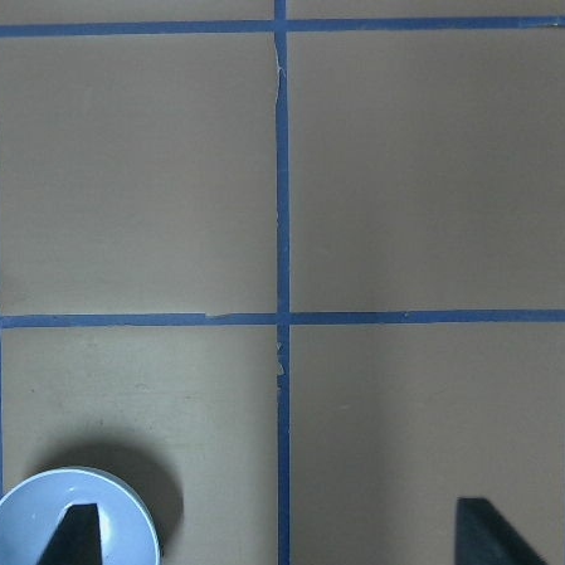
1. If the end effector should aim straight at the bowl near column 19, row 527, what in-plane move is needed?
Left: 7.1 inches, then down: 6.1 inches.
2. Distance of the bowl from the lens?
About 18.4 inches.
